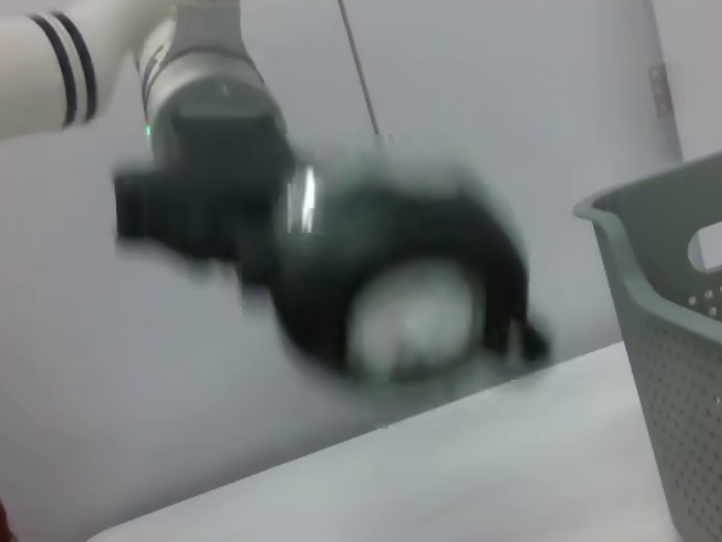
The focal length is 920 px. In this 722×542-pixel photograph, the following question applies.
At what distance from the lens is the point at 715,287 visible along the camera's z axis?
1.760ft

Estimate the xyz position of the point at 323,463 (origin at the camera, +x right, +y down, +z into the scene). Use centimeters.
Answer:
(-3.2, 16.3, 78.0)

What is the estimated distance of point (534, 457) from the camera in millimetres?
671

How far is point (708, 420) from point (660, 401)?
5.5cm

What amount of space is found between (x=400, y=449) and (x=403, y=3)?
37.5 cm

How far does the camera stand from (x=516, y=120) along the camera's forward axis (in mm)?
833

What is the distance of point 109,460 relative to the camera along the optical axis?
0.81m

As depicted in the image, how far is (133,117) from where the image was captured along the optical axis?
2.546ft

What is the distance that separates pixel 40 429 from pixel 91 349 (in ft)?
0.27

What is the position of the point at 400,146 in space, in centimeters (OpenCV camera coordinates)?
(3.4, -11.0, 82.1)

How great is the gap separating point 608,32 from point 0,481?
2.154 feet

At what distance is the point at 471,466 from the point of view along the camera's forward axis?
684 mm

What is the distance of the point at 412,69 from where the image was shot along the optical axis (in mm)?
811

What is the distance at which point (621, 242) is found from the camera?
17.13 inches

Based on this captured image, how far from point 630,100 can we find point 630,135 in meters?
0.03

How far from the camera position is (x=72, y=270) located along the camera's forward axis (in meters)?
0.79

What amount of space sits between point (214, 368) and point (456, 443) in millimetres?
227

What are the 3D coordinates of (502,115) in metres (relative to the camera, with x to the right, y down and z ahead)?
(0.125, -0.137, 0.830)
